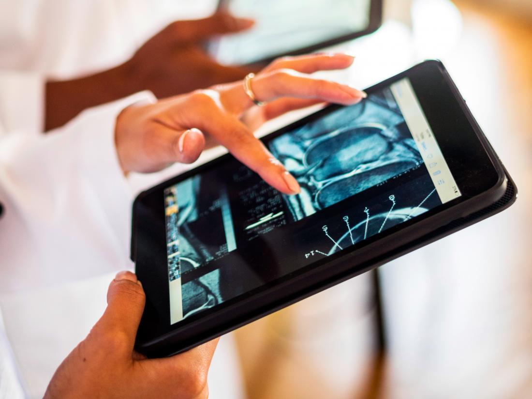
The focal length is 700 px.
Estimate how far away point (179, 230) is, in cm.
40.4
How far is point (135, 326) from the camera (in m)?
0.362
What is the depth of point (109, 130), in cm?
46.4
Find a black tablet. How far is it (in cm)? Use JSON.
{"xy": [323, 226], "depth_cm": 36.2}
